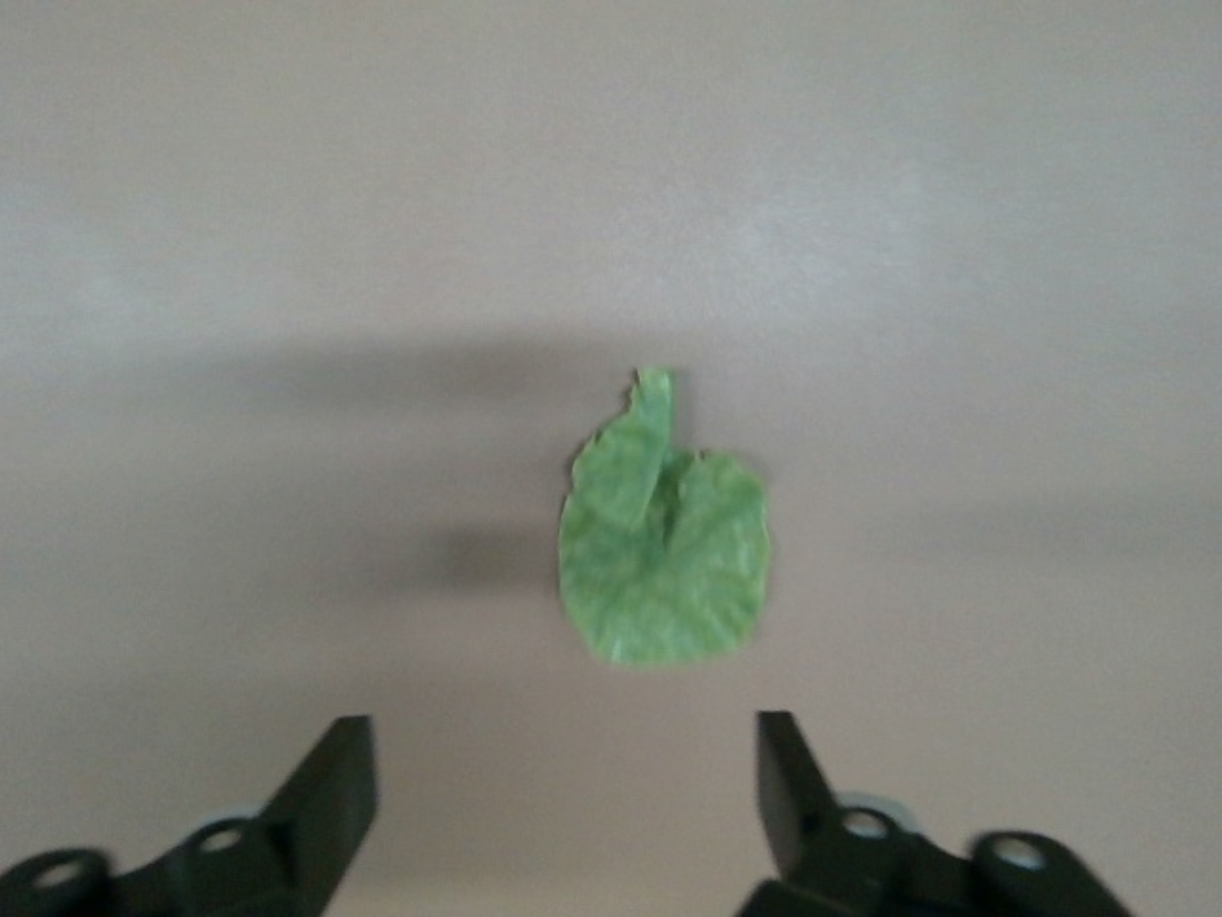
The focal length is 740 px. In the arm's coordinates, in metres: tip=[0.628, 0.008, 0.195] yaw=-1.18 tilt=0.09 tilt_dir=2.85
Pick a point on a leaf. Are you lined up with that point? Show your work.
Leaf: pixel (663, 524)
Going straight down, the gripper lands at: (612, 512)
Gap right in the picture ~ 0.024 m
Gap up in the picture ~ -0.007 m
Picture right, in the arm's axes = (cos(yaw), sin(yaw)) = (cos(-1.18), sin(-1.18)) = (0.381, -0.925)
Picture up, in the arm's axes = (-sin(yaw), cos(yaw)) = (0.925, 0.381)
Move = gap right * picture right + gap up * picture up = 0.024 * (0.381, -0.925) + (-0.007) * (0.925, 0.381) = (0.003, -0.025) m
New position = tip + move = (0.628, 0.008) + (0.003, -0.025) = (0.631, -0.017) m
Distance to move = sqrt(0.003**2 + (-0.025)**2) = 0.025 m
Lined up (within 0.02 m)? 0.025 >= 0.02, so no
